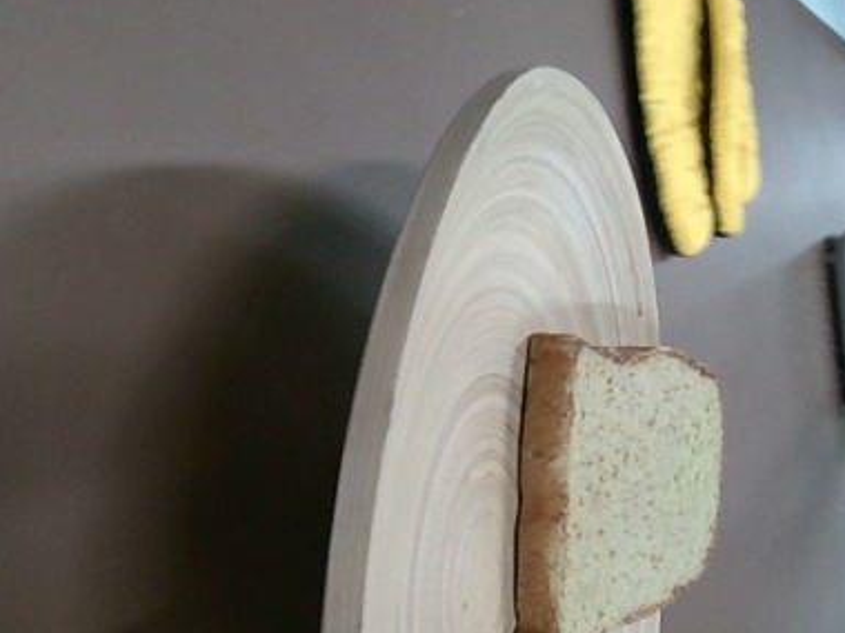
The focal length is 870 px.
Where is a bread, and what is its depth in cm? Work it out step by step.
Location: (623, 431)
Opposite edges: (613, 630), (626, 350)
Span in pixels = √((626 - 613)² + (630 - 350)²) = 280 px
True span ≈ 9.9 cm
Distance = focal length · true span / span in pixels = 870 · 9.9 / 280 = 30.8 cm
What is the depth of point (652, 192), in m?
0.548
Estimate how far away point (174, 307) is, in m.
0.236
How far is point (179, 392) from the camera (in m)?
0.234
